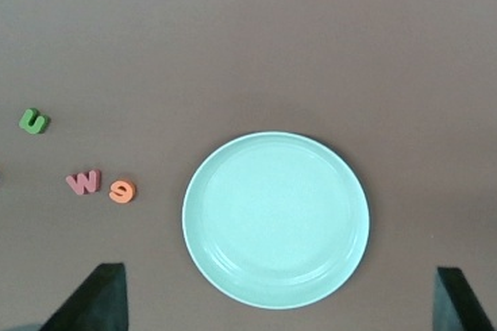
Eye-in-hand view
How broad is the blue plate at x=276, y=215? Roughly is fine.
About 20 cm, judging by the image.
Depth to the blue plate at x=276, y=215, please. Roughly is fine.
Close to 57 cm.
